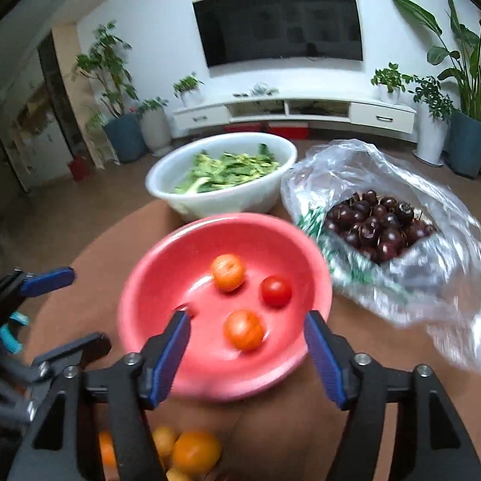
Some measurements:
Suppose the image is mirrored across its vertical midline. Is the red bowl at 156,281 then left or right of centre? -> right
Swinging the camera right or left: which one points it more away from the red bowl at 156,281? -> right
